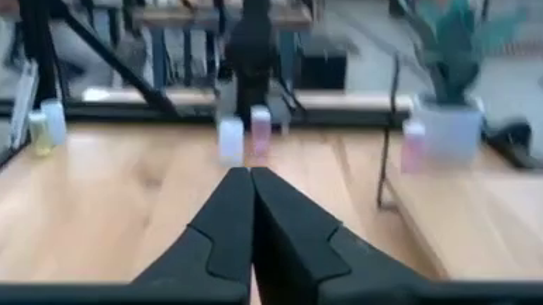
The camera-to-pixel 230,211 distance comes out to 81mm.
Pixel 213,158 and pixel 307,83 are 2478mm apart.
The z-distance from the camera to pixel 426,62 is 679mm.
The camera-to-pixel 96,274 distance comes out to 427mm.
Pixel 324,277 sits 64mm from the camera.
